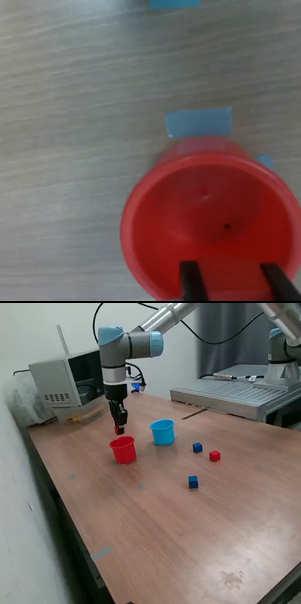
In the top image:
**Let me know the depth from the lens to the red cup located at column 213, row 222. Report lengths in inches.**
About 10.6 in.

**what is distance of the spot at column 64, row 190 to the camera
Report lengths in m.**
0.283 m or so.

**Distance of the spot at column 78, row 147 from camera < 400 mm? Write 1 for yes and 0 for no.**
1

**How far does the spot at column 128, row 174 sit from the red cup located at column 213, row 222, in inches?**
Just about 2.7 in.

